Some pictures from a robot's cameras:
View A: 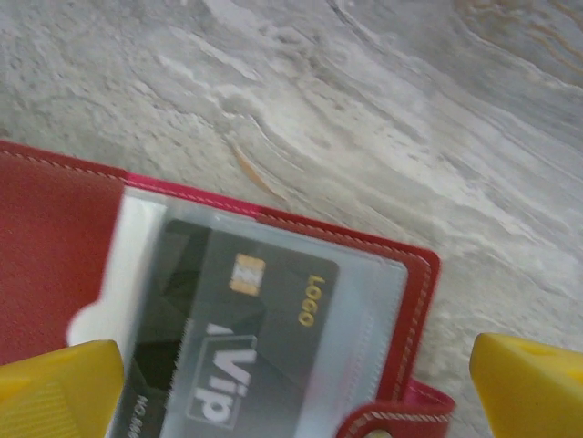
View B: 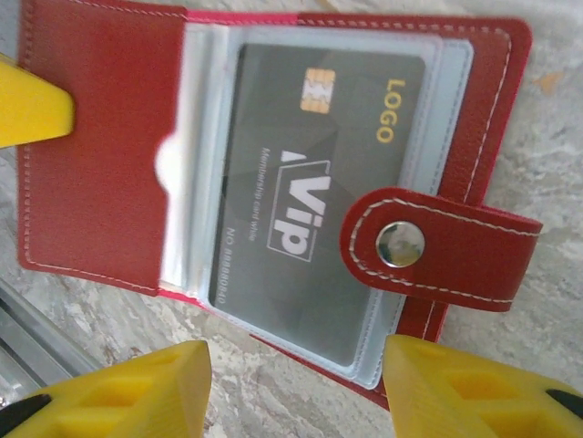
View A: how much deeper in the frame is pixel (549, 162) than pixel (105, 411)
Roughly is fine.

21 mm

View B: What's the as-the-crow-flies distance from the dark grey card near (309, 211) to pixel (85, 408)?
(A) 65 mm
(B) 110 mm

(A)

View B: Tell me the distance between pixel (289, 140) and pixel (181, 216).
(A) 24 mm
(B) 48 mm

(B)

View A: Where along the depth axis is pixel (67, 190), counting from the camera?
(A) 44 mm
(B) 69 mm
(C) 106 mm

(C)

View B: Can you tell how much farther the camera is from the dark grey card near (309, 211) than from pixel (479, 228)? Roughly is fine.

27 mm

